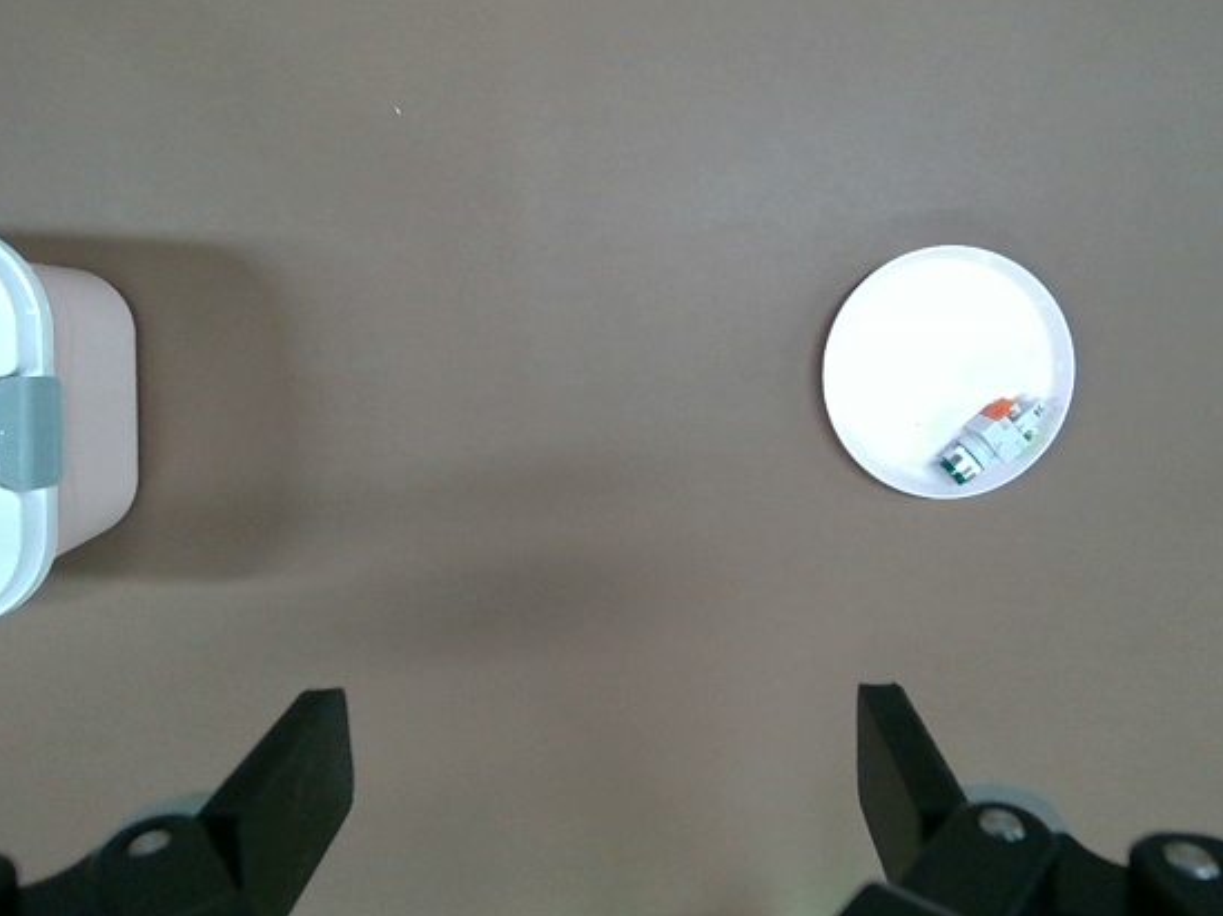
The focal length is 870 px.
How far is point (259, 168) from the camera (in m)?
0.63
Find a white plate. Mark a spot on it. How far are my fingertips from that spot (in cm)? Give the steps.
Where the fingertips would meet: pixel (603, 703), depth ≈ 16.4 cm
White plate: pixel (950, 328), depth ≈ 63.5 cm
Ahead = object depth − fingertip depth = 63.5 − 16.4 = 47.1 cm
Right of the fingertips ≈ 22.4 cm
Down from the fingertips ≈ -10.4 cm
Distance = √(ahead² + right² + down²) = √(47.1² + 22.4² + (-10.4)²) = 53.2 cm
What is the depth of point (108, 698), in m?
0.66
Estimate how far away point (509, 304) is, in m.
0.64
